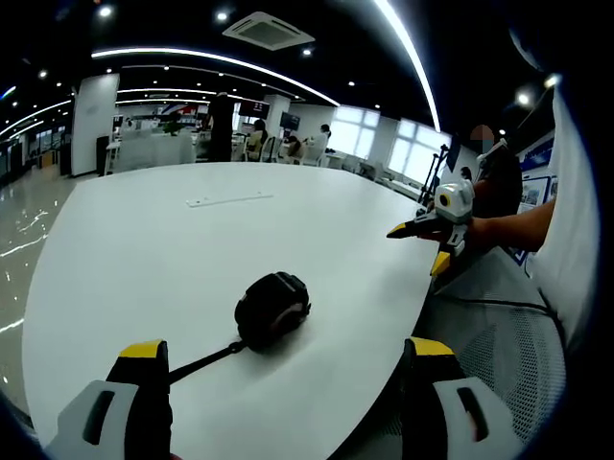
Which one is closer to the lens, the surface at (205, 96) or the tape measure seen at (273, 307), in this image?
Looks like the tape measure seen at (273, 307).
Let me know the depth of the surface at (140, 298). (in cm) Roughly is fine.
It's 22 cm away.
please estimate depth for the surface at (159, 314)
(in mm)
It's 215 mm away.
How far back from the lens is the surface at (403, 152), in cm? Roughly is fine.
About 483 cm from the camera.
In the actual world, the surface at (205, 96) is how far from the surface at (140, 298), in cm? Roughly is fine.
That's roughly 736 cm.
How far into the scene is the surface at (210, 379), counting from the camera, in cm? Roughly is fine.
Its depth is about 17 cm.
